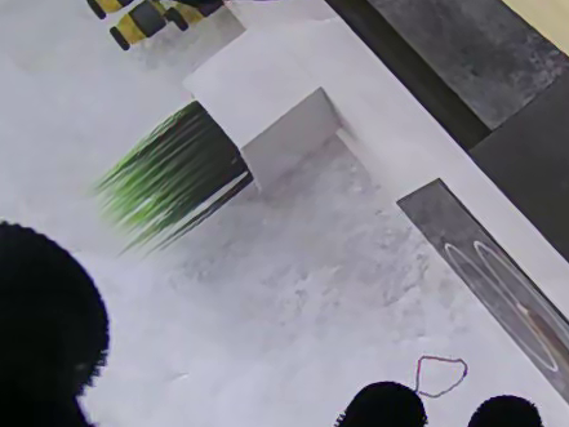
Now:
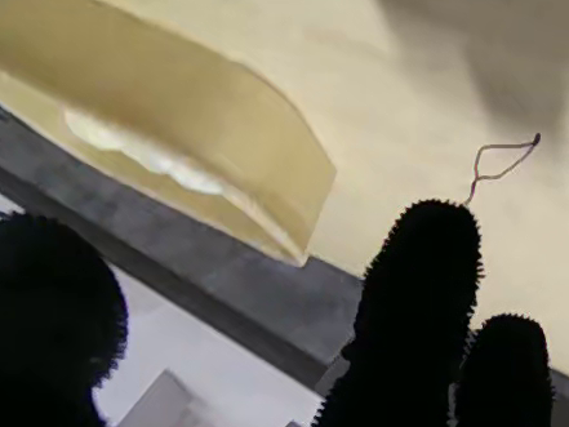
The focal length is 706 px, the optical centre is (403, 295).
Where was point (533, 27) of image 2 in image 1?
out of view
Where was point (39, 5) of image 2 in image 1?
out of view
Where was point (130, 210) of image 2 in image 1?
out of view
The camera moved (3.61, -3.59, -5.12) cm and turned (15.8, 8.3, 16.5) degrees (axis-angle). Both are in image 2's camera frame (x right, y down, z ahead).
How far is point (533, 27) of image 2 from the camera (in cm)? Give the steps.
Match in image 1: out of view, so can't triangulate
Depth ≈ 14.8 cm
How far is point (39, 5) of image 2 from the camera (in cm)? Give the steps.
Match in image 1: out of view, so can't triangulate
Depth ≈ 27.1 cm
